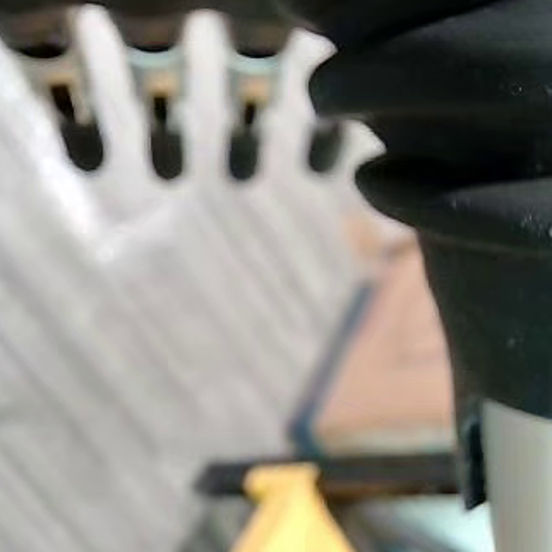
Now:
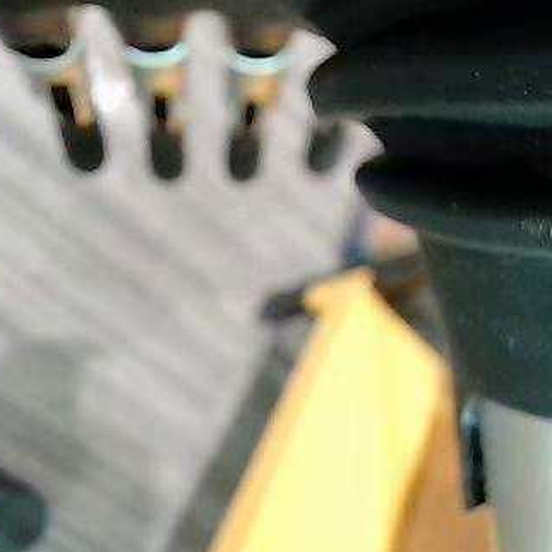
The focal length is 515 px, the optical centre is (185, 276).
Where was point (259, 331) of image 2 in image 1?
[193, 504]
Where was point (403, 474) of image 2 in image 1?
out of view
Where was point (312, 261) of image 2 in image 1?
[260, 436]
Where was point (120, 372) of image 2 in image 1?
[36, 529]
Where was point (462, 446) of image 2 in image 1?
on the gripper
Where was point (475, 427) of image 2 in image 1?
on the gripper
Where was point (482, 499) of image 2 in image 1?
on the gripper
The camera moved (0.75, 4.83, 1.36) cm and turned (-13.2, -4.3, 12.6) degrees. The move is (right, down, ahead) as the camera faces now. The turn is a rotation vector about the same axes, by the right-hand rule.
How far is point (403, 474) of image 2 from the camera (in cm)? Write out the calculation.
Same point in image 1: out of view, so can't triangulate
Depth ≈ 49.7 cm
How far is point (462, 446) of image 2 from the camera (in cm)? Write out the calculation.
Same point in image 1: it moves with the camera, so can't triangulate
Depth ≈ 7.8 cm
